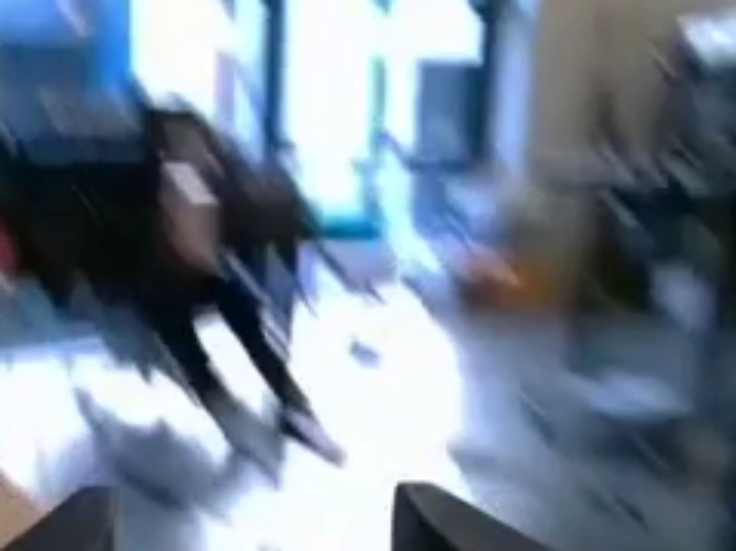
Please estimate how far the spot at (207, 309) lies from the spot at (423, 143).
[A] 1.5 m [B] 0.9 m
[A] 1.5 m
The spot at (423, 143) is it farther from camera than the spot at (207, 309)?
[A] No [B] Yes
[B] Yes
Verify: the spot at (598, 130) has smaller depth from the camera than the spot at (568, 537).
[A] Yes [B] No
[B] No
Along the viewing direction, how far away is the spot at (401, 167)?
[A] 1.9 m [B] 5.8 m [C] 4.0 m [D] 2.8 m
[C] 4.0 m
How far is the spot at (41, 457) from me, looking through this camera?
[A] 2.8 m [B] 4.6 m
[A] 2.8 m
Tell me the distance from the camera to the spot at (41, 87).
[A] 3.1 m [B] 5.6 m [C] 10.1 m
[A] 3.1 m
what is distance between the spot at (598, 130) and the spot at (568, 537)
[A] 1.7 m [B] 1.2 m
[A] 1.7 m
